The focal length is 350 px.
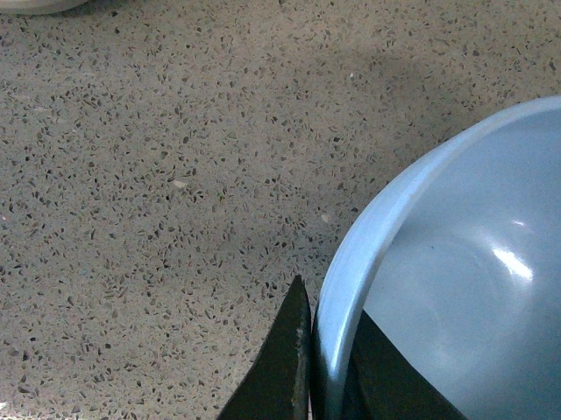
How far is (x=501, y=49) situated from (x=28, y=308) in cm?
24.9

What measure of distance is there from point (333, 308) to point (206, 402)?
0.328 feet

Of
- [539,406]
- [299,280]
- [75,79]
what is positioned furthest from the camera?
[75,79]

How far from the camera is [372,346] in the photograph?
0.071m

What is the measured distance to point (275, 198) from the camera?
15.6cm

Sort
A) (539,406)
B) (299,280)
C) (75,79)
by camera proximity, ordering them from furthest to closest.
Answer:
1. (75,79)
2. (539,406)
3. (299,280)

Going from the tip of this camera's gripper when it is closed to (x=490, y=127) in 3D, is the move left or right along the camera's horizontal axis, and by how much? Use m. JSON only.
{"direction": "right", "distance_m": 0.034}

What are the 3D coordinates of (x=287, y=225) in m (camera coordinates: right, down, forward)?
(0.003, 0.004, 0.155)

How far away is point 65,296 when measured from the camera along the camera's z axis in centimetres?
14.4

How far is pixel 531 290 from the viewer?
5.17 inches

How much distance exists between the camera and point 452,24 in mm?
174

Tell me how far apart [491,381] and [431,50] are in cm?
15.0

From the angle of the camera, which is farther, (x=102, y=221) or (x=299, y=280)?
(x=102, y=221)

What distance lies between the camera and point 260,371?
0.216 ft

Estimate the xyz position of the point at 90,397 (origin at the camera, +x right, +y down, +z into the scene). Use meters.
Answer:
(-0.077, 0.074, 0.140)

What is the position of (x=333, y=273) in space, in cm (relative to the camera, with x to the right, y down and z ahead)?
(1.3, 1.4, 8.7)

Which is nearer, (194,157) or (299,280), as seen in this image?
(299,280)

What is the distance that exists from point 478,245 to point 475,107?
0.076 meters

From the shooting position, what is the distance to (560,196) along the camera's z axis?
0.377ft

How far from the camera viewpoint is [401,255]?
130 mm

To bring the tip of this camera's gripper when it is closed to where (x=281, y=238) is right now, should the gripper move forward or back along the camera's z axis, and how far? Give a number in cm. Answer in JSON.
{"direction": "forward", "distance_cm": 5.2}

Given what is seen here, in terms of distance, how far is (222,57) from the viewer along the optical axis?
16.2 centimetres

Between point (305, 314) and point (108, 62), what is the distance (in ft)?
0.482

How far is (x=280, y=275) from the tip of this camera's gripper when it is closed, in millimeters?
51

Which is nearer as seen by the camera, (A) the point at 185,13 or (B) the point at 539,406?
(B) the point at 539,406

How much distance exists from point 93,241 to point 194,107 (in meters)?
0.073

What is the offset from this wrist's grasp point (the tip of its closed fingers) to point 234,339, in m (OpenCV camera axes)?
(-0.028, 0.031, 0.046)
